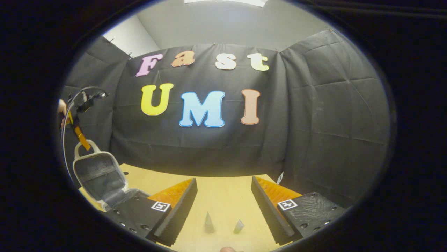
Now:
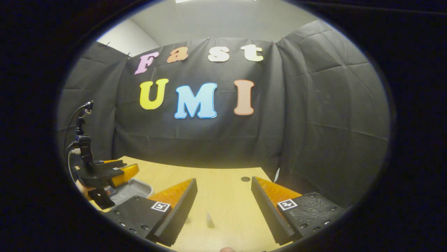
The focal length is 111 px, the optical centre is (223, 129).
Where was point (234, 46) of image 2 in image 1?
[240, 54]
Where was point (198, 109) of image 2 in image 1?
[205, 118]
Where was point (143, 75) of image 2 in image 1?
[145, 78]
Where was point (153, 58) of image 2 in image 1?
[157, 60]
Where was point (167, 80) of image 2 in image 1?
[171, 85]
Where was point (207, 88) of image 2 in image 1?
[215, 96]
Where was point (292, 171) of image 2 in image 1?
[295, 176]
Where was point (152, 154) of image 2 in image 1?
[153, 163]
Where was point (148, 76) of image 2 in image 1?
[150, 79]
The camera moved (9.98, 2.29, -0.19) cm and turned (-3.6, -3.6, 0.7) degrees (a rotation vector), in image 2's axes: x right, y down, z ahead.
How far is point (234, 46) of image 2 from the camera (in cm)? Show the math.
In image 1: (240, 54)
Lens distortion: too large to triangulate
Depth ≈ 73.8 cm
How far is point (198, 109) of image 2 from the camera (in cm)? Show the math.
In image 1: (205, 118)
Lens distortion: small
Without the rotation = (205, 118) rotated by (3.6, 3.6, -0.7) degrees = (212, 111)
Parallax in x = 212 - 198 = 14 px
Pixels from centre = 212 - 223 = -11 px
Depth = (focal length × move right - pixels from centre × move ahead) / parallax = (111 × 9.98 - (-11) × (-0.19)) / 14 = (1107.78 - 2.09) / 14 = 1105.69 / 14 = 79.0 cm
